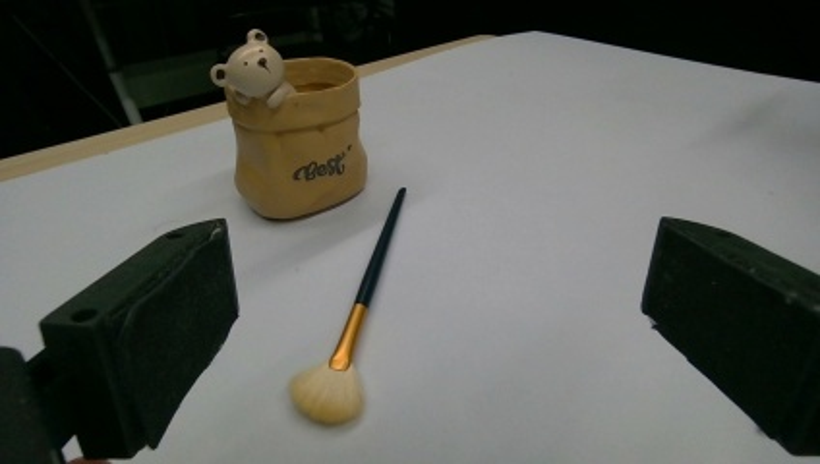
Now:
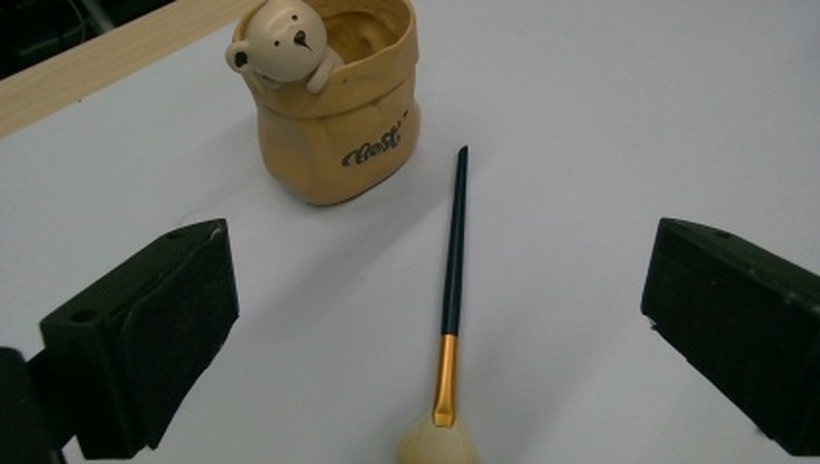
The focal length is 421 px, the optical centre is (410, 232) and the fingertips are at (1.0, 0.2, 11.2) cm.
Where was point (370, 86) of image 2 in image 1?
[317, 113]
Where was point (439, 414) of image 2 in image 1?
[335, 360]
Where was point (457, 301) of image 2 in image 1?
[374, 282]
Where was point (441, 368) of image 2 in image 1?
[347, 326]
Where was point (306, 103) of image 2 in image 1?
[266, 119]
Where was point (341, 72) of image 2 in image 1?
[294, 97]
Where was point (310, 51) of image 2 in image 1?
[269, 72]
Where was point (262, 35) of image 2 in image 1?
[236, 60]
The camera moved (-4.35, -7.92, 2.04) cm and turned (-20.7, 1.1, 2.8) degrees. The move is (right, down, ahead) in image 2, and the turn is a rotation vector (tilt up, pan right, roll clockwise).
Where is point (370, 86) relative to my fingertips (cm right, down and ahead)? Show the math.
Same point in image 1: (317, 113)
Lens distortion: small
With the camera's turn undone = (317, 113) rotated by (20.7, -1.1, -2.8) degrees = (278, -74)
Shift in y = -74 - 86 = -160 px
Pixels from centre = -74 - 232 = -306 px
Depth = (focal length × move down - pixels from centre × move ahead) / shift = (421 × (-7.92) - (-306) × 2.04) / (-160) = (-3334.32 - (-624.24)) / (-160) = -2710.08 / (-160) = 16.9 cm
Right of the camera = (x - centre x) × depth / focal length = (370 - 410) × 16.9 / 421 = -1.6 cm
Down from the camera = (y - centre y) × depth / focal length = (86 - 232) × 16.9 / 421 = -5.9 cm
From the fingertips = (right, down, depth) - fingertips = (-1.6, -5.9, 16.9) - (1.0, 0.2, 11.2) = (-2.6, -6.1, 5.7) cm
Between the fingers? no
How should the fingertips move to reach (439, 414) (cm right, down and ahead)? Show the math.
Same point in image 1: (335, 360)
Lens distortion: small
With the camera's turn undone = (335, 360) rotated by (20.7, -1.1, -2.8) degrees = (332, 208)
Shift in y = 208 - 414 = -206 px
Pixels from centre = 208 - 232 = -24 px
Depth = (focal length × move down - pixels from centre × move ahead) / shift = (421 × (-7.92) - (-24) × 2.04) / (-206) = (-3334.32 - (-48.96)) / (-206) = -3285.36 / (-206) = 15.9 cm
Right of the camera = (x - centre x) × depth / focal length = (439 - 410) × 15.9 / 421 = 1.1 cm
Down from the camera = (y - centre y) × depth / focal length = (414 - 232) × 15.9 / 421 = 6.9 cm
From the fingertips = (right, down, depth) - fingertips = (1.1, 6.9, 15.9) - (1.0, 0.2, 11.2) = (0.1, 6.7, 4.7) cm
Between the fingers? no
